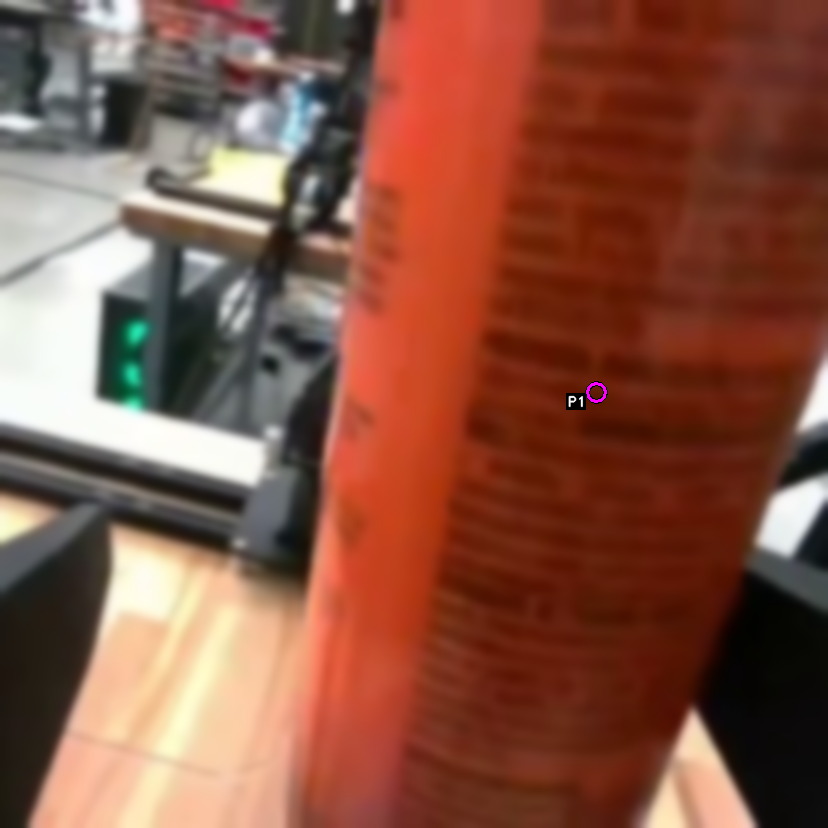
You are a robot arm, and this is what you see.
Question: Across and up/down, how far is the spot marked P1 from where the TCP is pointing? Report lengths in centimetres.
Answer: 1.3 cm right; 3.6 cm up

